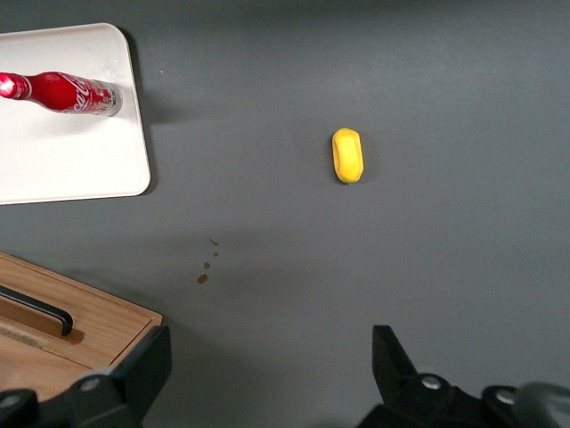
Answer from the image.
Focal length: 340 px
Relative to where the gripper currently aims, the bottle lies 10.9 inches left and 6.7 inches up.
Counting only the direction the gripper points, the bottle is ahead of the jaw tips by 11.7 inches.
